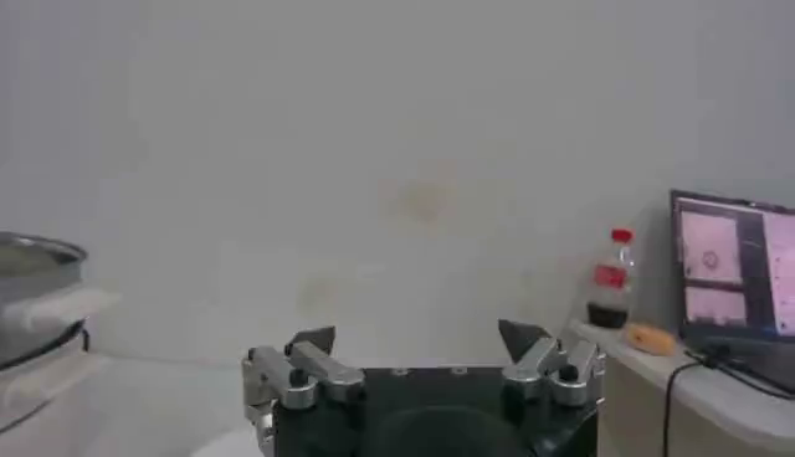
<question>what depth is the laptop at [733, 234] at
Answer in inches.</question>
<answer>about 28.0 inches</answer>
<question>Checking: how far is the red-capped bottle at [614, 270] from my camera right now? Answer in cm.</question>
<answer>about 66.4 centimetres</answer>
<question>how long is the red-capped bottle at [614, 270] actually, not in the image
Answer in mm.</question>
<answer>about 166 millimetres</answer>
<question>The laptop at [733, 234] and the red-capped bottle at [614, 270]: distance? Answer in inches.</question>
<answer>about 9.9 inches</answer>
